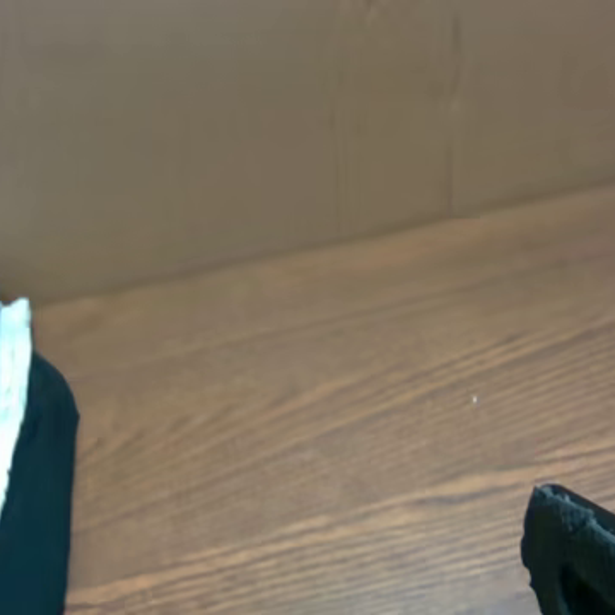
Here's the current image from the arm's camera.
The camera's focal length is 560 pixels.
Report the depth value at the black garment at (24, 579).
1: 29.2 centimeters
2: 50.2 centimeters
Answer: 1
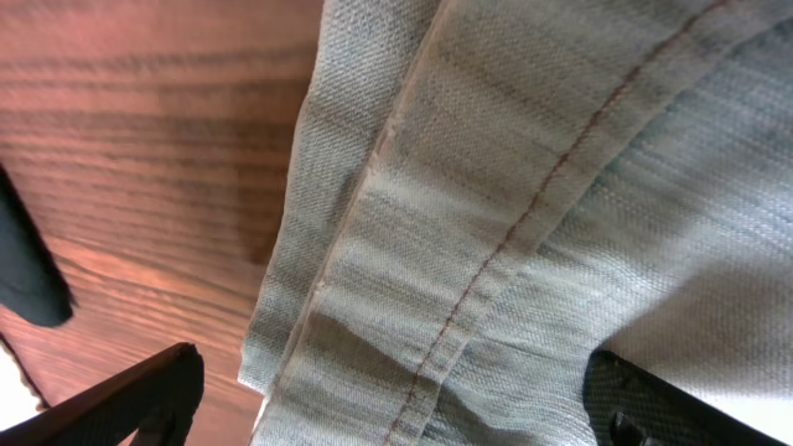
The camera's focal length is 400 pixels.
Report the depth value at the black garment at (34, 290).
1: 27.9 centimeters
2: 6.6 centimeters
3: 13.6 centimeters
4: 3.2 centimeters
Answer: 3
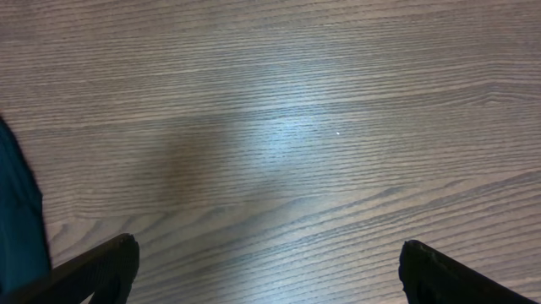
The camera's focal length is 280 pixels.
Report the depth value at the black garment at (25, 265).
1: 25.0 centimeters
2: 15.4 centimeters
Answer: 1
